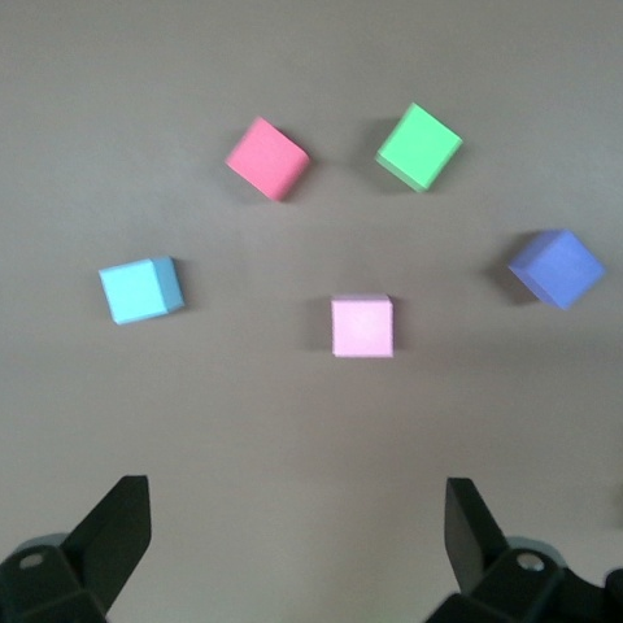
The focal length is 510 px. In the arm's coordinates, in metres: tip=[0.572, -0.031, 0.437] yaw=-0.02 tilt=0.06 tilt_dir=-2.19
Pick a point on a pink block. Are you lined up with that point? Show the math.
Pink block: pixel (362, 325)
Where the gripper would land: (331, 325)
Gap right in the image ≈ 0.034 m
Gap up in the image ≈ 0.001 m
Image right, in the arm's axes = (cos(yaw), sin(yaw)) = (cos(-0.02), sin(-0.02)) = (1.000, -0.020)
Image up, in the arm's axes = (-sin(yaw), cos(yaw)) = (0.020, 1.000)
Move = gap right × image right + gap up × image up = 0.034 × (1.000, -0.020) + 0.001 × (0.020, 1.000) = (0.034, 0.000) m
Goal = tip + move = (0.572, -0.031) + (0.034, 0.000) = (0.606, -0.031) m
Distance to move = √(0.034² + 0.000²) = 0.034 m
Lined up (within 0.02 m)? 0.034 ≥ 0.02, so no
